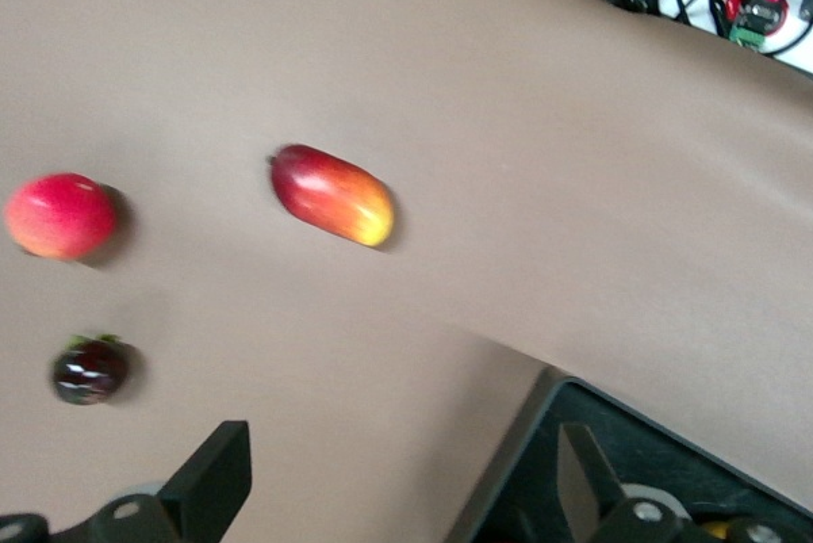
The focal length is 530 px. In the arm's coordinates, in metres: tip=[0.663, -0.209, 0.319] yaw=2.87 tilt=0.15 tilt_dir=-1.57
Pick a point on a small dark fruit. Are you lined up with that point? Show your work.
Small dark fruit: at (89, 370)
Going straight down, the gripper lands at: (442, 338)
Gap right in the picture ≈ -0.312 m
Gap up in the picture ≈ -0.020 m
Picture right, in the arm's axes = (cos(yaw), sin(yaw)) = (cos(2.87), sin(2.87)) = (-0.963, 0.268)
Picture up, in the arm's axes = (-sin(yaw), cos(yaw)) = (-0.268, -0.963)
Move = gap right · picture right + gap up · picture up = -0.312 · (-0.963, 0.268) + (-0.020) · (-0.268, -0.963) = (0.306, -0.064) m
New position = tip + move = (0.663, -0.209) + (0.306, -0.064) = (0.969, -0.273) m
Distance to move = √(0.306² + (-0.064)²) = 0.313 m
Lined up (within 0.02 m)? 0.313 ≥ 0.02, so no
